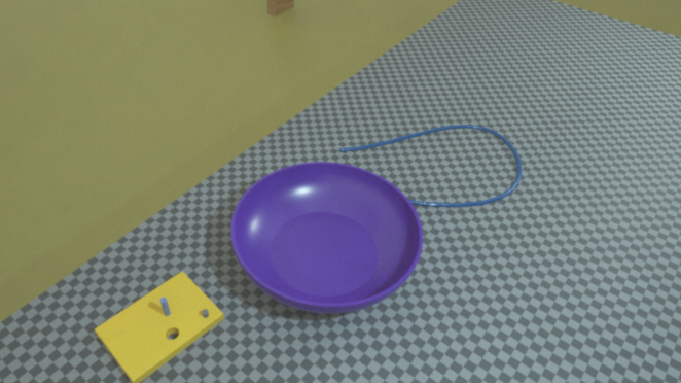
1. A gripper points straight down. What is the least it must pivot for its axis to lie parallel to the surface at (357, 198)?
51 degrees
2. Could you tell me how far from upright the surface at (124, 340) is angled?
90 degrees
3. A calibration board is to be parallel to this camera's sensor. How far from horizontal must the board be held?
46 degrees
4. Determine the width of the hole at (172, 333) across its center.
0.01 m
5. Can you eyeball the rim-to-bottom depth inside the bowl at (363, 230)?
0.04 m
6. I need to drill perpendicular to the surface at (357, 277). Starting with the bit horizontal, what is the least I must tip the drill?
90 degrees
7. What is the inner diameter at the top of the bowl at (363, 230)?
0.17 m
